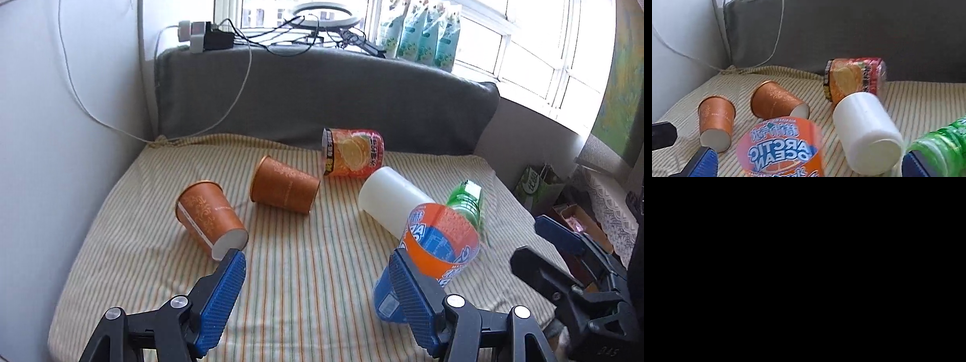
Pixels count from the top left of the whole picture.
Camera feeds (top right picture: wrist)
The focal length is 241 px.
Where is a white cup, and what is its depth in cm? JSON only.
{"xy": [867, 138], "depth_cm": 24.5}
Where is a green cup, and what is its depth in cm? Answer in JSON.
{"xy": [954, 142], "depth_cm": 21.0}
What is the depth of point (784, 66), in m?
0.61
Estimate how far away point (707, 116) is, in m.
0.35
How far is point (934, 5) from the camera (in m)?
0.41
